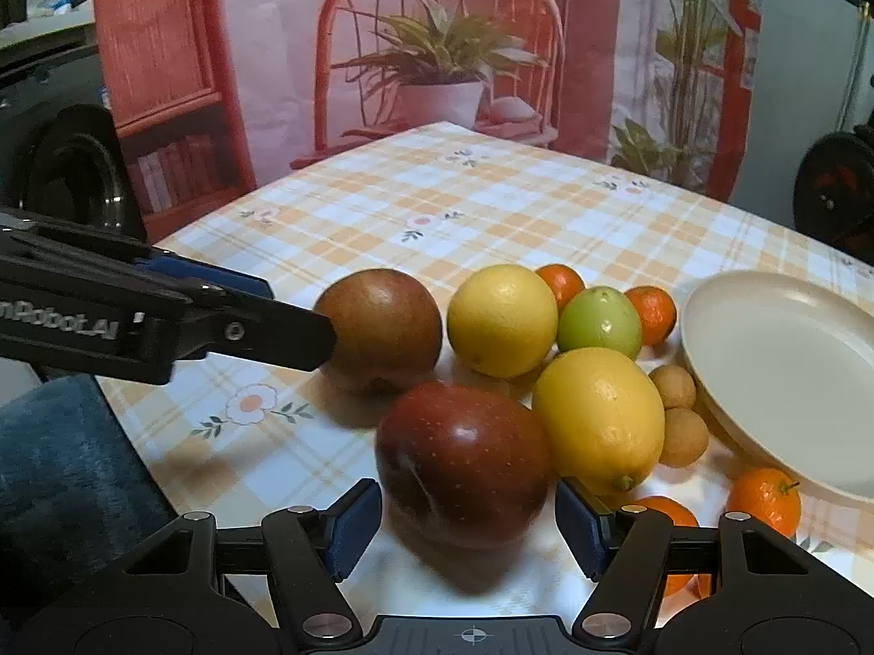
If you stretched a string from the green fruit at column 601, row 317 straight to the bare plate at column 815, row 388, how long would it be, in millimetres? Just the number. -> 150
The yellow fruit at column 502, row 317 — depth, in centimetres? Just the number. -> 21.9
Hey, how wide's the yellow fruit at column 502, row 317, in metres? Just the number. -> 0.054
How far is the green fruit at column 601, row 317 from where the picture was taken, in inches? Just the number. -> 8.8
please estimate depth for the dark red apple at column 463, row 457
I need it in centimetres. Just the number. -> 13.1
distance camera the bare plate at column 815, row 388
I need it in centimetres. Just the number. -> 23.1
